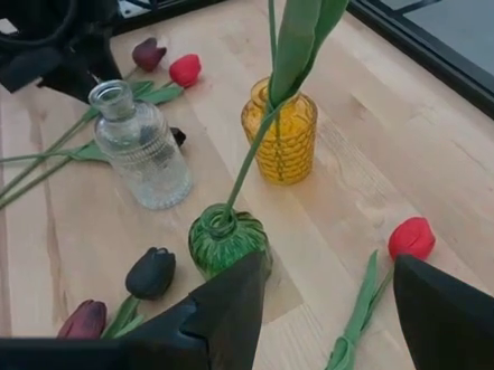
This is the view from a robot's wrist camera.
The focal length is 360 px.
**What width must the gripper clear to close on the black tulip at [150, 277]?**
about 3.4cm

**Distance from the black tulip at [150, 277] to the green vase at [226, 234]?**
about 8.2cm

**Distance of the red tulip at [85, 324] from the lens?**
about 27.3cm

